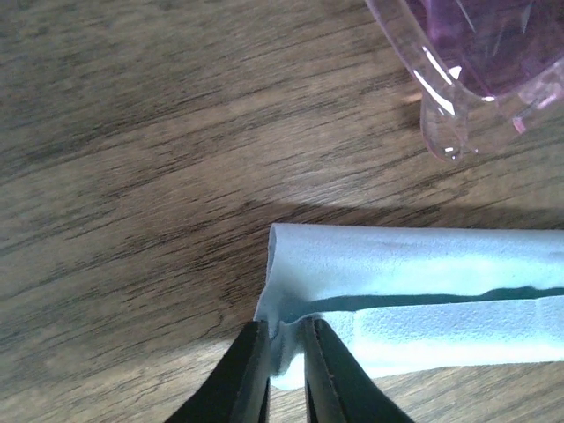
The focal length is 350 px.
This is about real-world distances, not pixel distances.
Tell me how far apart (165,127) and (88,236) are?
0.032 metres

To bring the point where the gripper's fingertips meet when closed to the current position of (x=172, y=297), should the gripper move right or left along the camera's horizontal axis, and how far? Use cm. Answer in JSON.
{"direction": "left", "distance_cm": 3.1}

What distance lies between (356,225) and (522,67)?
53 mm

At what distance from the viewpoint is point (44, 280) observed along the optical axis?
83 millimetres

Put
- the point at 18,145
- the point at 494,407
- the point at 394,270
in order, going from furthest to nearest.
1. the point at 494,407
2. the point at 394,270
3. the point at 18,145

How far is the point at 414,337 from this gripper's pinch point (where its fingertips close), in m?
0.036

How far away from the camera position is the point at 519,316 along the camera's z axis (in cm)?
10.5

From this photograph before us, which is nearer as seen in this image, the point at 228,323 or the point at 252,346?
the point at 252,346

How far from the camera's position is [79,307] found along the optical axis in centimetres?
8.7

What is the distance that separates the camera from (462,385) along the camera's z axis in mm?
127

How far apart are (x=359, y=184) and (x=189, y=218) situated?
0.045 meters

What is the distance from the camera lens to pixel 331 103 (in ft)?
0.281

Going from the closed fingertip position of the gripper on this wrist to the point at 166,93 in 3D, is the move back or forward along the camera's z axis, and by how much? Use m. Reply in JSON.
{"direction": "back", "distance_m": 0.018}

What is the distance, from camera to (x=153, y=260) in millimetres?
88

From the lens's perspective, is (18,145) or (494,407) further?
(494,407)

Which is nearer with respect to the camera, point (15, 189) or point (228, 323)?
point (15, 189)

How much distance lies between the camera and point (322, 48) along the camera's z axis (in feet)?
0.267

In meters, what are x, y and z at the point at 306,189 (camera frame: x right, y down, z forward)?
(0.005, -0.006, 0.091)

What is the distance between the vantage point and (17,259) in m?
0.081

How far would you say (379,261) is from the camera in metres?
0.092

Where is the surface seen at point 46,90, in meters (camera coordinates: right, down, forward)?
(-0.050, -0.026, 0.072)

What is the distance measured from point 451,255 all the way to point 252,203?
58mm

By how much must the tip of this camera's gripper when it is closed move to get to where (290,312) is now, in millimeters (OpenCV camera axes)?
(1, -8, -2)

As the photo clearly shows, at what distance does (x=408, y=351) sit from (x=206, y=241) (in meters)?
0.065

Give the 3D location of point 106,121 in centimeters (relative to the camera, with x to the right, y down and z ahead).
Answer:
(-4.0, -2.1, 7.6)

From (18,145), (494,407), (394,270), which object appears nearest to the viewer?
(18,145)

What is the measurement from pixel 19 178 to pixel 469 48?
107 mm
